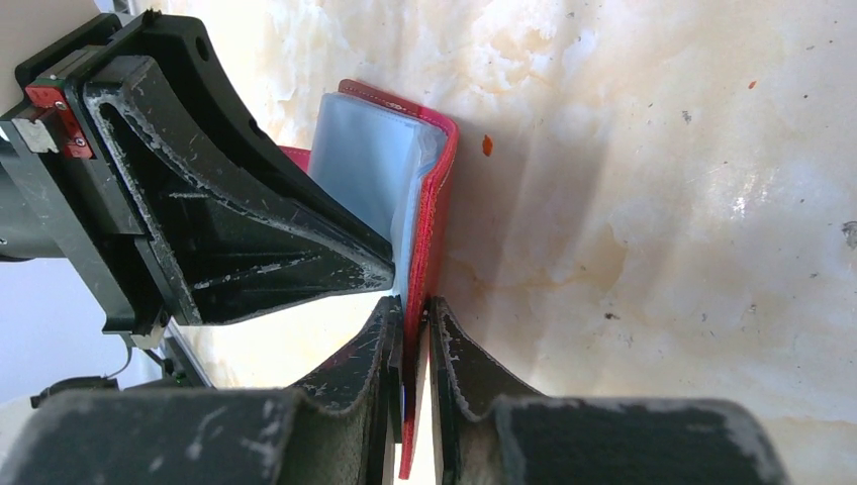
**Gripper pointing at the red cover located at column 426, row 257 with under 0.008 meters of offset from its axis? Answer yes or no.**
No

